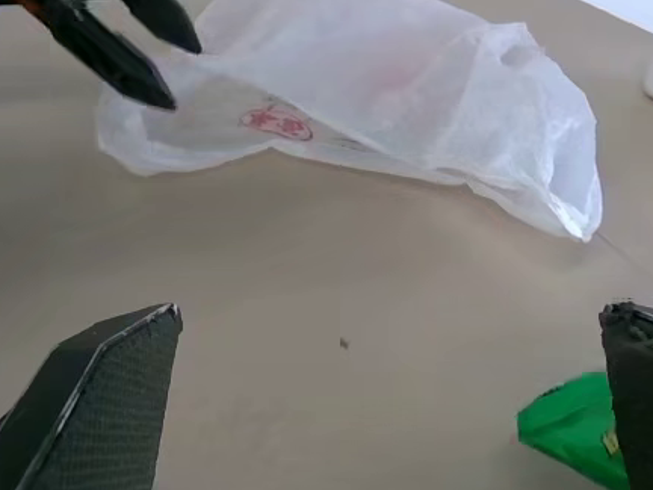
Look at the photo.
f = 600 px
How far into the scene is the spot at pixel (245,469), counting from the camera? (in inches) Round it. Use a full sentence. In this image, the depth of the spot at pixel (245,469) is roughly 10 inches.
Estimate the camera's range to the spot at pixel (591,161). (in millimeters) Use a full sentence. The range from the camera to the spot at pixel (591,161) is 379 millimeters.
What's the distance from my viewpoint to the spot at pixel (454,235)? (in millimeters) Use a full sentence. The depth of the spot at pixel (454,235) is 373 millimeters.
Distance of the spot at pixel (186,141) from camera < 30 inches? yes
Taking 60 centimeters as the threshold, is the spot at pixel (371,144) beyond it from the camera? no
